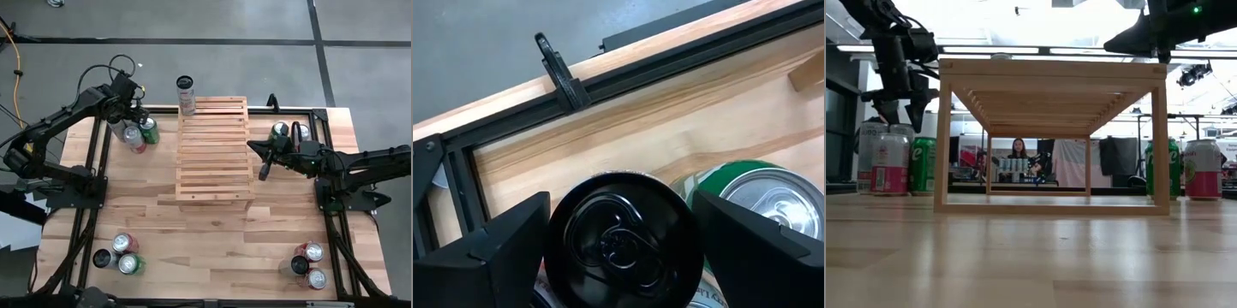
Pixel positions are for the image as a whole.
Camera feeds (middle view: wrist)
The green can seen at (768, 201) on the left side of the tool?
no

